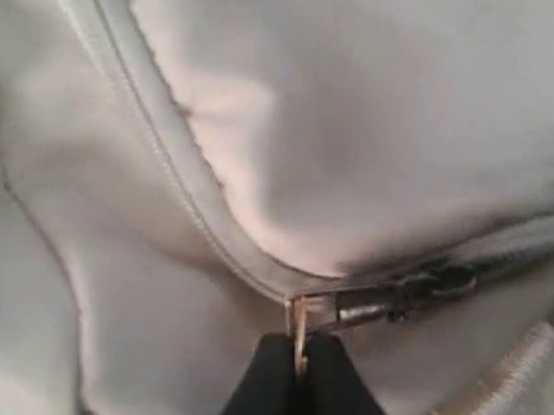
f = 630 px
If you measured straight from pixel <345, 397> to pixel <343, 379> with a ruler, what would you get?
Best guess: 0.005 metres.
So how far is pixel <314, 355> from pixel <270, 380>?
Approximately 0.012 metres.
I'm wondering how far pixel <320, 379> is from pixel <345, 413>.
Looks like 0.010 metres.
